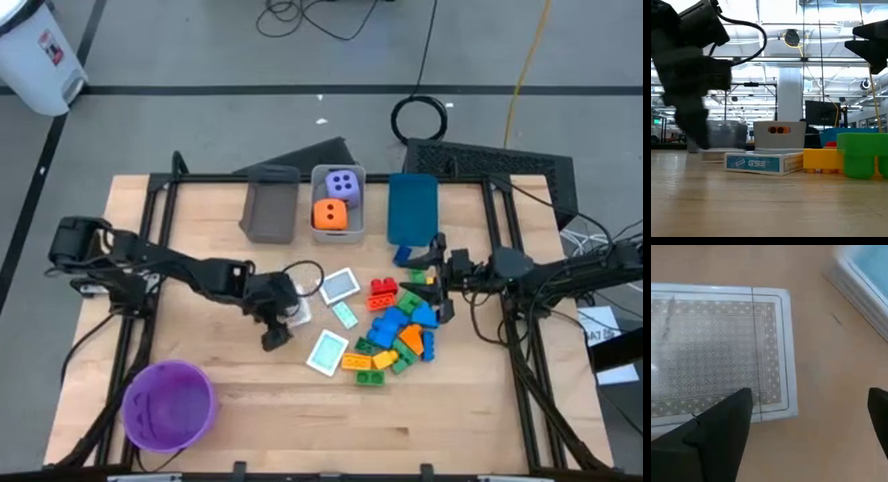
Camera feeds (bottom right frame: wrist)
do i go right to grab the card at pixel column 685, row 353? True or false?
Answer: false
